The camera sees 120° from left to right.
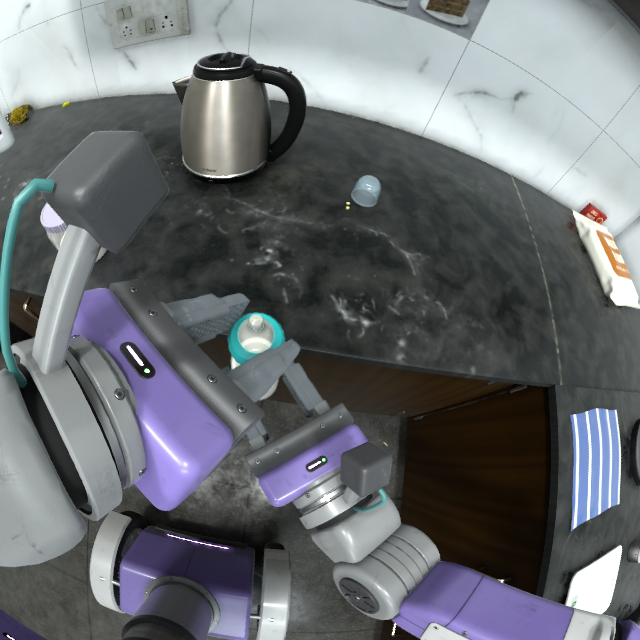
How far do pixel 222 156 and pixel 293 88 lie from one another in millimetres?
147

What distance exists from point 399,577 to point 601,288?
0.881 metres

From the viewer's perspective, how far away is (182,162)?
0.468 m

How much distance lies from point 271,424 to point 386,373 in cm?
63.8

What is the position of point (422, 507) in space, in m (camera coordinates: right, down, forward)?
(0.314, 0.574, 0.782)

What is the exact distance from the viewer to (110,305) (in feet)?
0.367

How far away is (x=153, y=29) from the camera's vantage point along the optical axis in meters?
0.391

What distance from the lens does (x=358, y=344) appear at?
1.276 ft

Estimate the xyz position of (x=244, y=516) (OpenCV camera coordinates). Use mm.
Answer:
(-262, 683, 893)

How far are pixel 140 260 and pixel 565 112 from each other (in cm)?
96.7

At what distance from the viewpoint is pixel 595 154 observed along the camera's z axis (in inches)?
20.49

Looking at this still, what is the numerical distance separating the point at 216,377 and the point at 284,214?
1.243ft

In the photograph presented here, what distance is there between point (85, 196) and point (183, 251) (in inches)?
15.12

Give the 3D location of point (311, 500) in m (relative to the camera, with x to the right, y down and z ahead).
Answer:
(-0.006, 0.138, 0.206)

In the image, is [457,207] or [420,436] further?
[420,436]

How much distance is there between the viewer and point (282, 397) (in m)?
0.909

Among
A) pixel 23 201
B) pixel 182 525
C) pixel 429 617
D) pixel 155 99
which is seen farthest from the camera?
pixel 182 525

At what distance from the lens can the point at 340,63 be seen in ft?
1.658

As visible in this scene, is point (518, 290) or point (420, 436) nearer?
point (518, 290)

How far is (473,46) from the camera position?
403mm

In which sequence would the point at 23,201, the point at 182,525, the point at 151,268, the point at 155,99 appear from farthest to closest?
the point at 182,525 → the point at 155,99 → the point at 151,268 → the point at 23,201

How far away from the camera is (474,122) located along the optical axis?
0.578 metres

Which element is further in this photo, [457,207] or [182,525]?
[182,525]
